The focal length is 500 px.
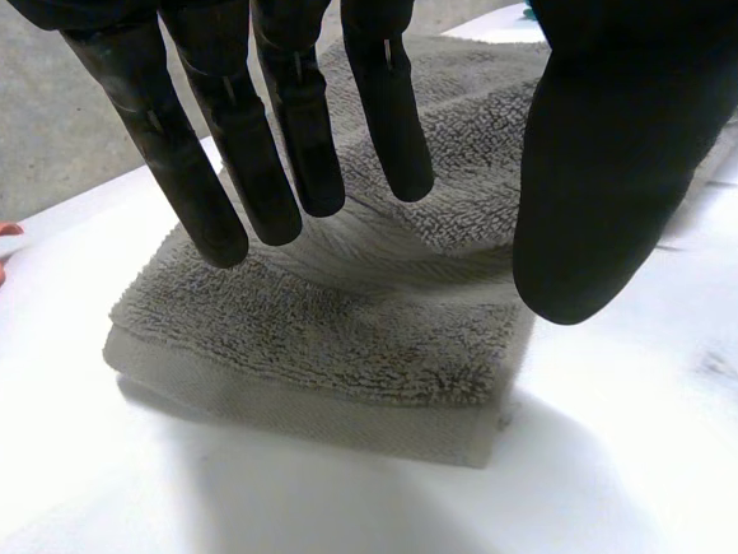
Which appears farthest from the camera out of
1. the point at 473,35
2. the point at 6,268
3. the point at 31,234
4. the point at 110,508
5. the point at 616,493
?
the point at 473,35

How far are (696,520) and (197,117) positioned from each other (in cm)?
68.0

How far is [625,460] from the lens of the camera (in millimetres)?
146

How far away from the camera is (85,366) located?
241 mm

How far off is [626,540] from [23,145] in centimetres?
67.9

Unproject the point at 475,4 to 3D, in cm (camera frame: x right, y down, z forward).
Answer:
(18.7, -47.9, 87.8)

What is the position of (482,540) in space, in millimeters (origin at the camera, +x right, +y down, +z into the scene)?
(32, 73, 136)

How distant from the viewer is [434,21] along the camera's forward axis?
2.762 ft

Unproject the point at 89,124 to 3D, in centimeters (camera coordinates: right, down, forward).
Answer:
(-33.8, -18.5, 60.3)

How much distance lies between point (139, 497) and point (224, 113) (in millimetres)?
131

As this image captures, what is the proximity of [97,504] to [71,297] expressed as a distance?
19.0cm

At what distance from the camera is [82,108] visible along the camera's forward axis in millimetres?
595

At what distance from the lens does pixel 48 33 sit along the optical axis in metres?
0.559

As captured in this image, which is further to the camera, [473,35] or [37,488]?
[473,35]

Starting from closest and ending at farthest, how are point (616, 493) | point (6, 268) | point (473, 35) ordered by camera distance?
point (616, 493) < point (6, 268) < point (473, 35)

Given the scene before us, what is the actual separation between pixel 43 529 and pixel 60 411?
61 mm

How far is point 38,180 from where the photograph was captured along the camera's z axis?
1.936 ft

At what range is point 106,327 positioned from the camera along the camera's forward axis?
0.270 metres

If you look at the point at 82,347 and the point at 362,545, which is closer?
the point at 362,545

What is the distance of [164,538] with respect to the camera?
154 millimetres

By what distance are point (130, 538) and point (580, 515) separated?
0.448 ft

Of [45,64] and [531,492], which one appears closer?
[531,492]

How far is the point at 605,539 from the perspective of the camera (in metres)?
0.131
